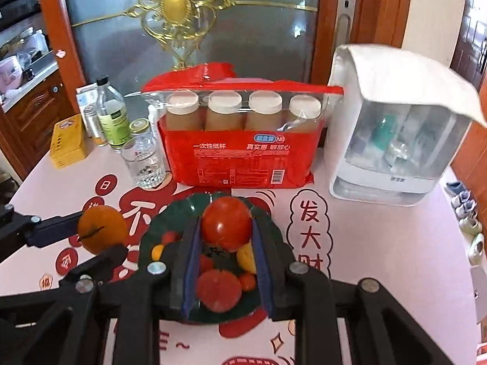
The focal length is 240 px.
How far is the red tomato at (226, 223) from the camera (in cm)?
12.0
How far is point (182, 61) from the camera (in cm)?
52.1
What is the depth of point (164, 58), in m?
0.524
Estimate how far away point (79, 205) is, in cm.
46.0
